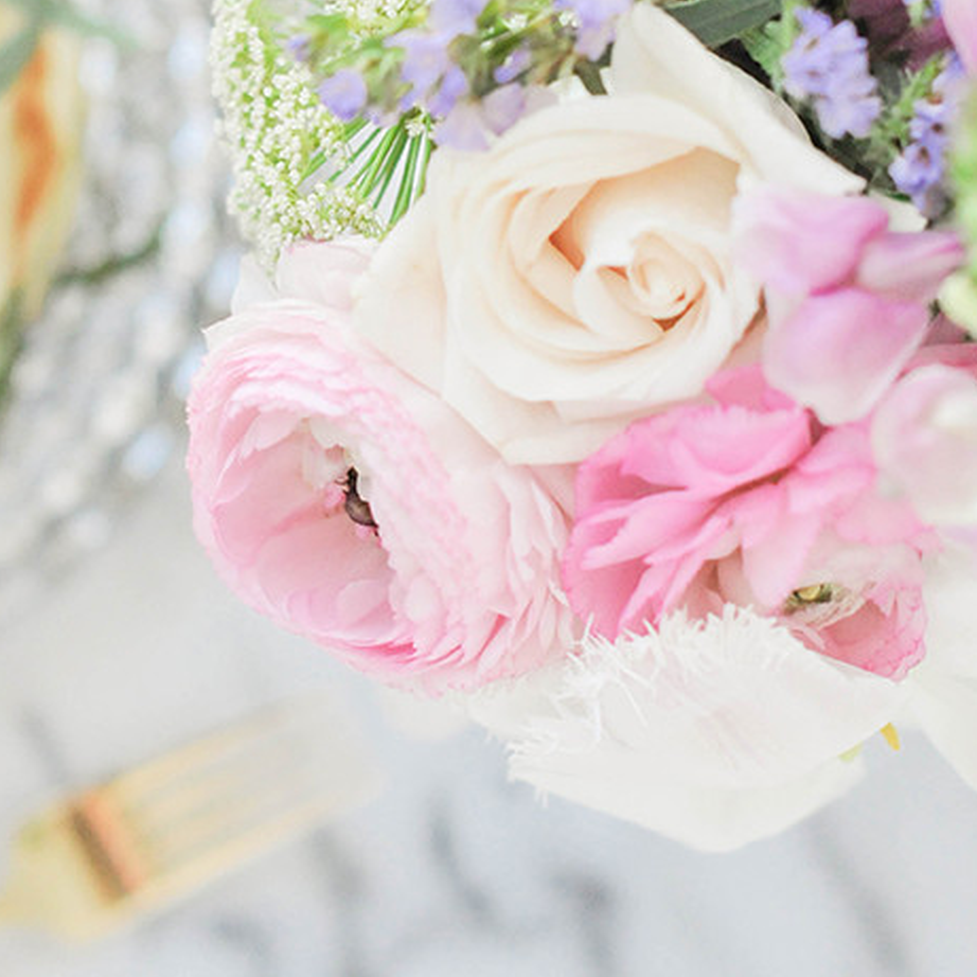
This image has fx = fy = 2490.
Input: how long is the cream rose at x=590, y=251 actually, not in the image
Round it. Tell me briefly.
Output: Probably 7cm.
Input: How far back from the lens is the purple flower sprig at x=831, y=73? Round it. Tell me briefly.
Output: Estimated at 35cm.
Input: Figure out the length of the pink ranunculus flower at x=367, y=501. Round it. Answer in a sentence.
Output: It measures roughly 7cm.
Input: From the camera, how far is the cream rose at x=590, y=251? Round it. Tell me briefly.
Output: 37cm or so.
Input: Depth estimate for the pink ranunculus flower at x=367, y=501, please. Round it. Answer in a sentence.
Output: That's 40cm.
